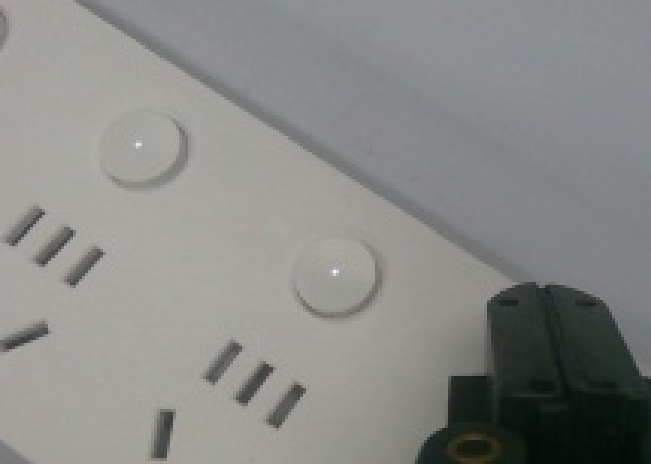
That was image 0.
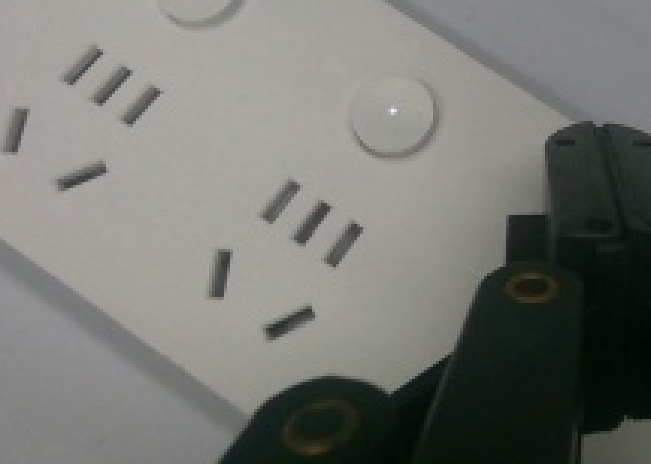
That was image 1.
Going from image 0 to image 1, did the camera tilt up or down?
Down

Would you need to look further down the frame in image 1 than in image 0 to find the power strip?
No

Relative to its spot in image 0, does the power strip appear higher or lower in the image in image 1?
Higher

